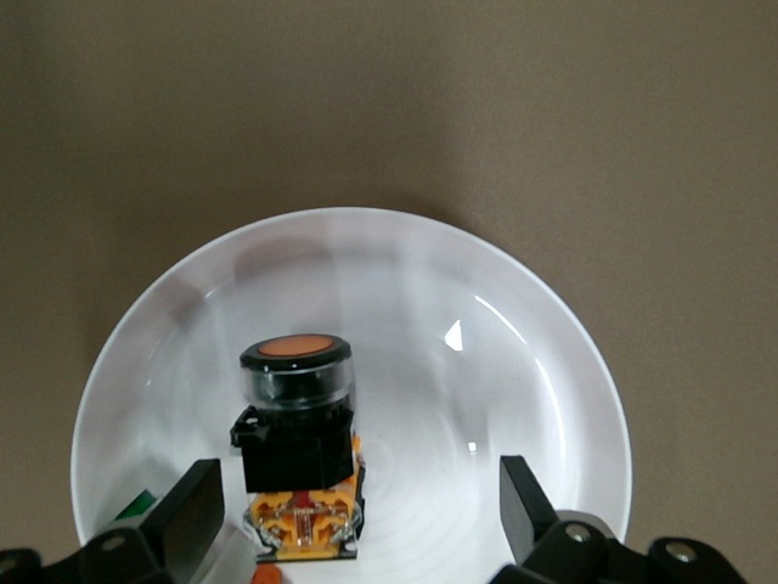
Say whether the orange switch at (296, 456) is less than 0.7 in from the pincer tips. no
